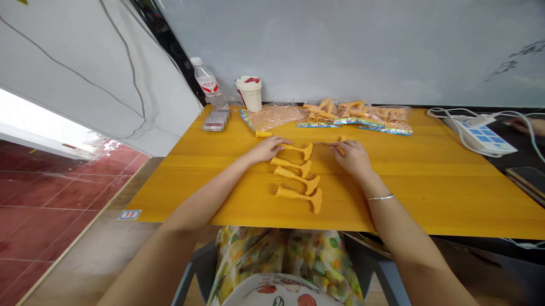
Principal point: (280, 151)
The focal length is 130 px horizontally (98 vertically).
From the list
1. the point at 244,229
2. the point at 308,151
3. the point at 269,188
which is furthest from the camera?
the point at 244,229

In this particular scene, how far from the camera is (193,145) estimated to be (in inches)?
18.00

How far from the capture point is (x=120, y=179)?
4.431 feet

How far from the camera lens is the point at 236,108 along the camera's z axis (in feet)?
1.95

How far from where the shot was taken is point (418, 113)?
56.6 centimetres

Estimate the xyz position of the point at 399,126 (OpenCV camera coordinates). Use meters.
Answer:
(0.430, -0.120, 0.486)

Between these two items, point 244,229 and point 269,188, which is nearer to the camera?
point 269,188

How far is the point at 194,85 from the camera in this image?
20.73 inches

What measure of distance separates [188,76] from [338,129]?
0.61m

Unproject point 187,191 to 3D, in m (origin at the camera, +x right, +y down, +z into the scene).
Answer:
(-0.248, 0.140, 0.357)

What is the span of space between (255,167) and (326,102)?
1.478ft

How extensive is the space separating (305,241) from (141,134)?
128.3 cm

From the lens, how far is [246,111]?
549mm

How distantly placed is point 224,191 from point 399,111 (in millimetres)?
720

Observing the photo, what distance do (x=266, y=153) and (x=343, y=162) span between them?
0.20 meters

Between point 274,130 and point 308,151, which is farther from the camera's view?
point 274,130

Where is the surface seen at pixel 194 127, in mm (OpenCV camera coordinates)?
(-326, -124, 510)

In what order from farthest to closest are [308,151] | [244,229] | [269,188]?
1. [244,229]
2. [308,151]
3. [269,188]

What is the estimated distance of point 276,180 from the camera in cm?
36.7

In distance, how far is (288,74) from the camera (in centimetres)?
59.9

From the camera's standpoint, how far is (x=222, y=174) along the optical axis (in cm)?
30.1

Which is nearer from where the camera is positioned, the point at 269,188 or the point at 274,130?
the point at 269,188

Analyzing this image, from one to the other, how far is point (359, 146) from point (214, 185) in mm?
367
